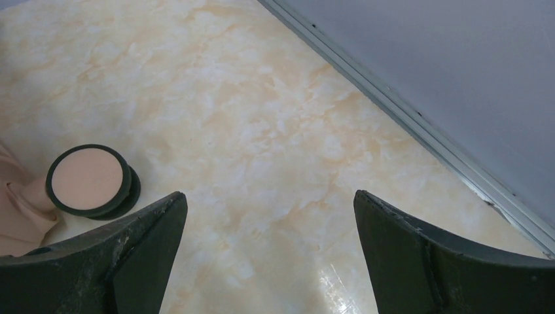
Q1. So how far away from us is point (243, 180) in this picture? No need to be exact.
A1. 27 cm

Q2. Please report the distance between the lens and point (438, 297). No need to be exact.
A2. 7 cm

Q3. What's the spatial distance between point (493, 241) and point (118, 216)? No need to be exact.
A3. 33 cm

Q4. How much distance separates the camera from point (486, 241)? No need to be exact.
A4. 25 cm

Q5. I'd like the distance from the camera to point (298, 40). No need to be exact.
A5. 35 cm

